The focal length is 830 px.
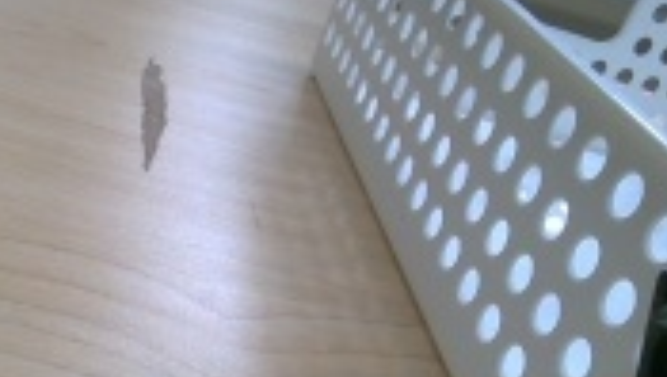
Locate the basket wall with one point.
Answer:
(569, 234)

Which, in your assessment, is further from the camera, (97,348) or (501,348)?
(501,348)

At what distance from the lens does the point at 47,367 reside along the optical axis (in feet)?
0.55

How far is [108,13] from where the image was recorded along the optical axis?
1.185ft

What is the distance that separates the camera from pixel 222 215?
251mm

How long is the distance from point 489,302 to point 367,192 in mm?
93

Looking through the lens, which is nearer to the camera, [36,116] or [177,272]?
[177,272]

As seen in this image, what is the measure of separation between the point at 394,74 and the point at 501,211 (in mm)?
93

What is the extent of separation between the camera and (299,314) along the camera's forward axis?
22.3 centimetres

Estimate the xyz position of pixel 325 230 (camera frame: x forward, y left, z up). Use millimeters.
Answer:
(269, 3, -14)

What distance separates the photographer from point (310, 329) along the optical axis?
0.22m

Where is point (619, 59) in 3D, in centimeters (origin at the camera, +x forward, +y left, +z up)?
(42.7, -12.8, 5.8)

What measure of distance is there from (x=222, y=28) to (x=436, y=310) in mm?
214

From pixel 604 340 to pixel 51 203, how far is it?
13.9 centimetres

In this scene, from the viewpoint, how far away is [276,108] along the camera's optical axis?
34.0 centimetres

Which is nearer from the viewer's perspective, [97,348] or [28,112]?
[97,348]

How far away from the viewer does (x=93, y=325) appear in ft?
0.60

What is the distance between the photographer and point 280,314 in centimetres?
21.9
